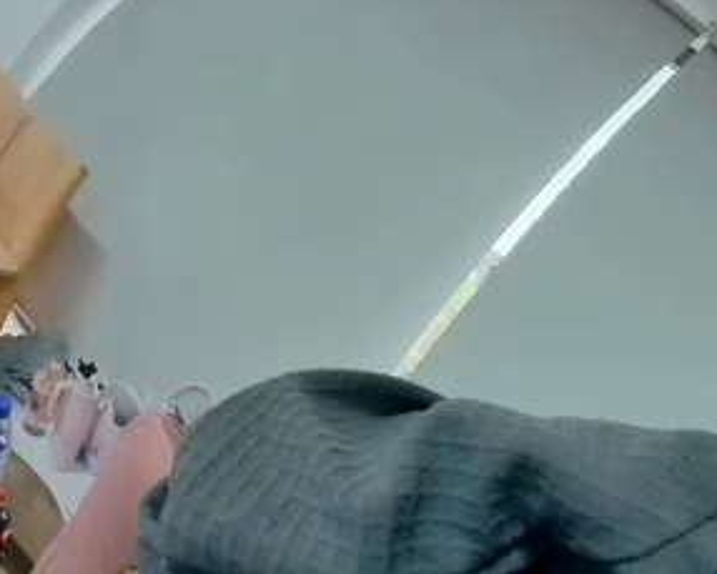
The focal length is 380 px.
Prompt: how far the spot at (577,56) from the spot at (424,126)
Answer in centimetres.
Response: 50.7

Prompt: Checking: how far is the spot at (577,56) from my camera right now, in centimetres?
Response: 97.1

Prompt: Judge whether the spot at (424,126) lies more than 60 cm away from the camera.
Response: Yes.

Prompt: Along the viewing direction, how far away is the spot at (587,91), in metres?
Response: 0.935

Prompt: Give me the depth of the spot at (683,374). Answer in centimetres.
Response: 68.5

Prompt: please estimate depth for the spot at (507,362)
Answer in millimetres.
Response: 796

